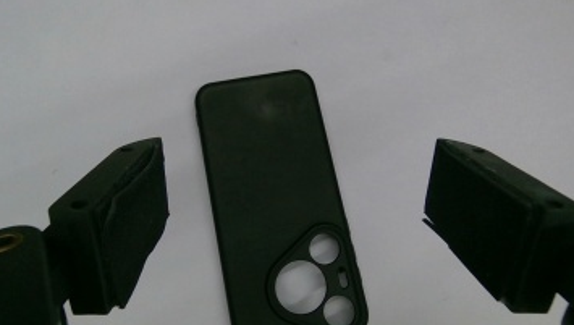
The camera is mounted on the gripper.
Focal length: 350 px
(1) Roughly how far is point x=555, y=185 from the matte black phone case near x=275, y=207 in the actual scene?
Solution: 7.4 inches.
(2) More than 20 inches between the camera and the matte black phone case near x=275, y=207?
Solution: No.
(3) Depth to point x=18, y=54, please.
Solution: 8.7 inches.
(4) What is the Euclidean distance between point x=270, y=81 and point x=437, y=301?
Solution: 6.7 inches.
